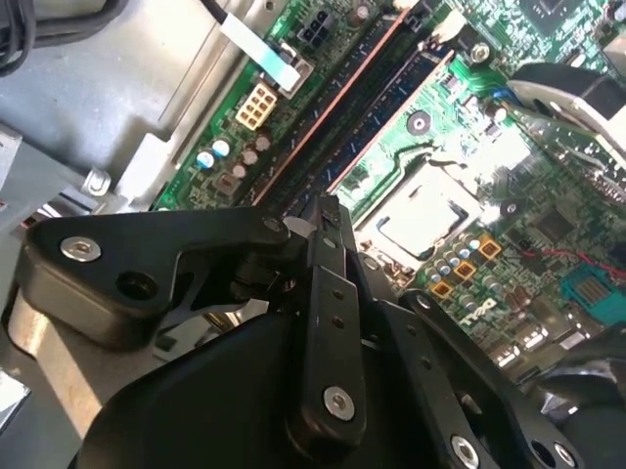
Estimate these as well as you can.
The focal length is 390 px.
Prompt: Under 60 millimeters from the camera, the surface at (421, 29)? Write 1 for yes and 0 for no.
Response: 0

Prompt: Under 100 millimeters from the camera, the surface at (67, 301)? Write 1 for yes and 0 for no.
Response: 1

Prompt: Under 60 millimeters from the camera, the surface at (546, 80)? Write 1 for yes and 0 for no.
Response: 0

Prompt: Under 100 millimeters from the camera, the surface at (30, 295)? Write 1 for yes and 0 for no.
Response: 1

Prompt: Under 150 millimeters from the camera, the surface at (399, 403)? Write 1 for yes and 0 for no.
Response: 1

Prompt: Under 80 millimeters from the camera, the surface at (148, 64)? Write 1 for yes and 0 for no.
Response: 0

